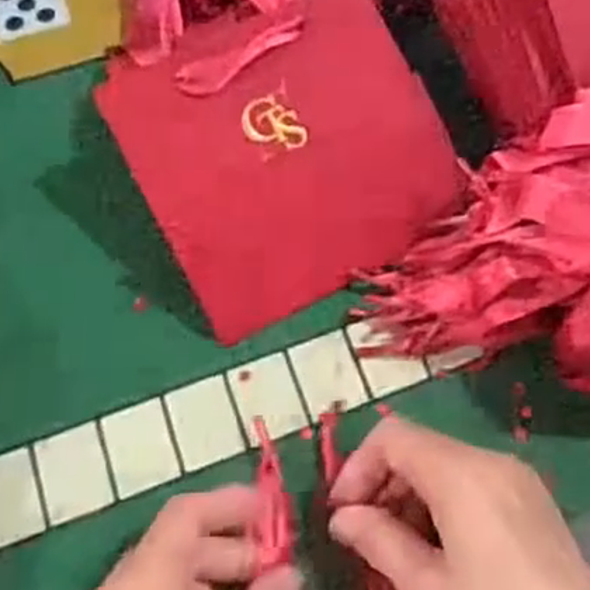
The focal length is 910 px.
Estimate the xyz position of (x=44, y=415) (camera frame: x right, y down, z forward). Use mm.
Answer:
(-121, 56, 479)

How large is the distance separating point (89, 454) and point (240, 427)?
70 mm

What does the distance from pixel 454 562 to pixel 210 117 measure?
8.95 inches

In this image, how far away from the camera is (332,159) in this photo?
0.456 m

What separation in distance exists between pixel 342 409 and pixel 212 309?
7.8cm

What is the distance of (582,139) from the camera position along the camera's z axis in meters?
0.411

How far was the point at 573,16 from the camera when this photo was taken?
42.9 cm

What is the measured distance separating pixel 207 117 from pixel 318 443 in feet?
0.535

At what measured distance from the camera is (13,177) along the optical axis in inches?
20.09

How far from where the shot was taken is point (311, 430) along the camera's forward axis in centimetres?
44.6

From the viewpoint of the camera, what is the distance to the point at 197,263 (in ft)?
1.464

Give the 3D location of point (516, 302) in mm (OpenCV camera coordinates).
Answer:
(101, 3, 408)

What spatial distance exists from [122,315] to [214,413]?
0.244 ft

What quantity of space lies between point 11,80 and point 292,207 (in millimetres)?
192

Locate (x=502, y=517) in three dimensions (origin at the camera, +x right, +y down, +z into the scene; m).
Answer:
(0.079, 0.083, 0.351)

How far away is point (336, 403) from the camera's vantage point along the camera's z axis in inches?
17.68

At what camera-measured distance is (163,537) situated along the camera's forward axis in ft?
1.237

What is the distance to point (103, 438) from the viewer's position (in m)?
0.452
